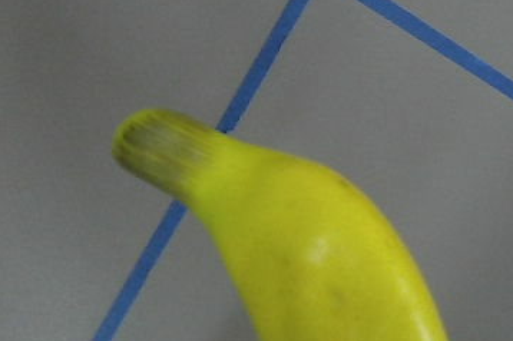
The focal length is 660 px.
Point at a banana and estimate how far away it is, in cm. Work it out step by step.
Position in the image: (328, 282)
Endpoints: (244, 304), (385, 217)
Span in pixels = sqrt((385 - 244)**2 + (304 - 217)**2) = 166 px
Actual span ~ 3.5 cm
Distance from the camera = focal length * actual span / span in pixels = 660 * 3.5 / 166 = 13.9 cm
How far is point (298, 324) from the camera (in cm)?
13.4
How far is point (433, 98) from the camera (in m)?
0.405
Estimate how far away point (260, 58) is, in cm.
35.2
